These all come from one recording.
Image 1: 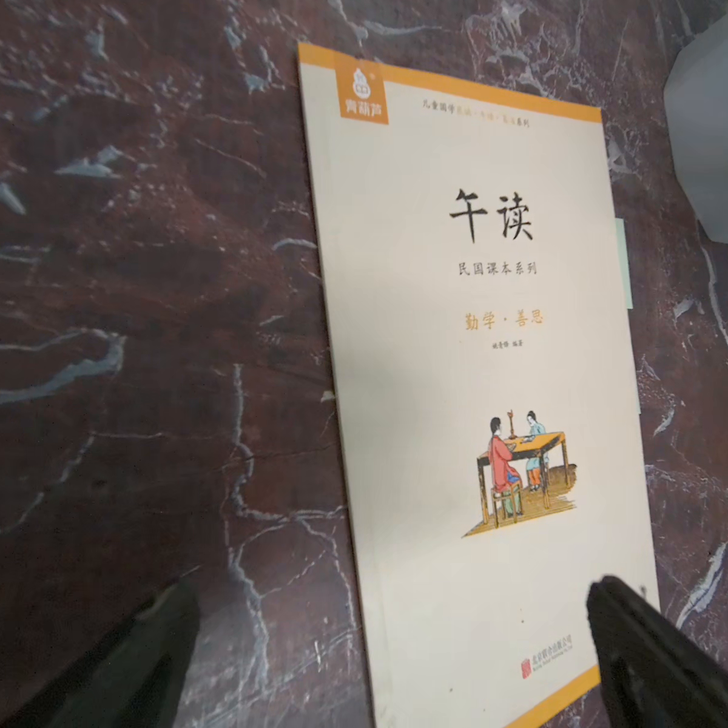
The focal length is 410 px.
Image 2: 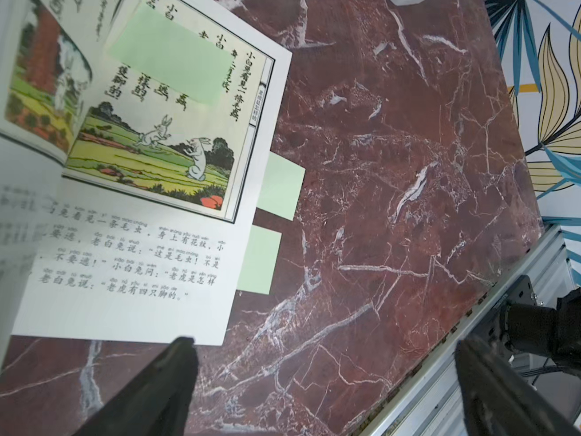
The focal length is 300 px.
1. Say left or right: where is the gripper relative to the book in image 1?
Left.
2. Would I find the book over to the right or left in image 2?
Left.
